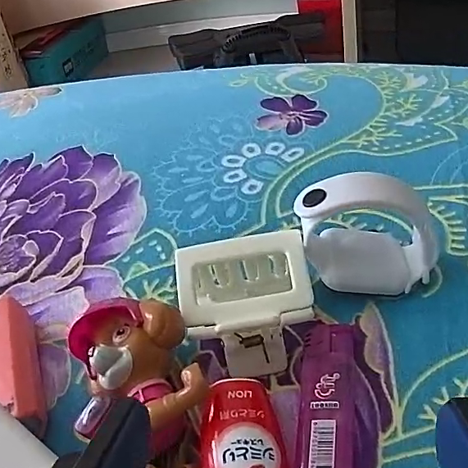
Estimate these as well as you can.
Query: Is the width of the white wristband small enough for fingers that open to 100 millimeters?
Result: Yep.
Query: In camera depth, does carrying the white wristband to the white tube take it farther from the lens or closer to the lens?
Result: Closer.
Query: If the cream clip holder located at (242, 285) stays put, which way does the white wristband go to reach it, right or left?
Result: Left.
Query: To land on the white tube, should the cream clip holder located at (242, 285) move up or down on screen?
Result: Down.
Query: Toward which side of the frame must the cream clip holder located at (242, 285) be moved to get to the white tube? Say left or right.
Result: Left.
